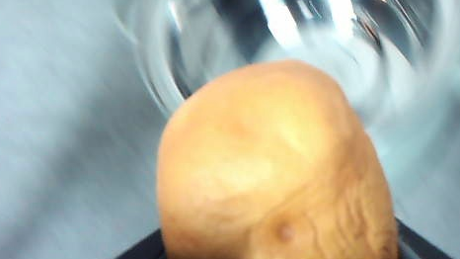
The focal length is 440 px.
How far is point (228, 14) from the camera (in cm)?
39.5
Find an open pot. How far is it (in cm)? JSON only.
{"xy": [305, 12], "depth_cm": 40.9}
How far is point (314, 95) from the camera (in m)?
0.099
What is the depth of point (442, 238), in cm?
37.7
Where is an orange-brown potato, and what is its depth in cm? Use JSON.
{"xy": [280, 248], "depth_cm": 8.7}
